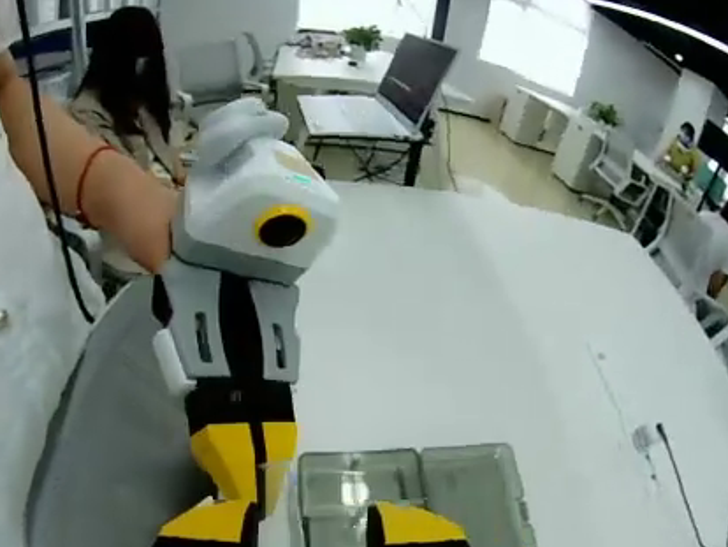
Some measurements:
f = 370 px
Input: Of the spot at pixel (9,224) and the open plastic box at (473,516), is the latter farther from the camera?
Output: Yes.
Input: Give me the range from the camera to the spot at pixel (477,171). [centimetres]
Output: 323.2
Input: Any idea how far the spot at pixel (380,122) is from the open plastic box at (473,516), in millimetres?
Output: 864
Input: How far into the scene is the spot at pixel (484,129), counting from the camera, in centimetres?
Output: 465.9
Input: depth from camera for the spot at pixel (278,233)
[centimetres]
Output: 17.0
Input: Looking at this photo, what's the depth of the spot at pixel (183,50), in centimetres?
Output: 214.0
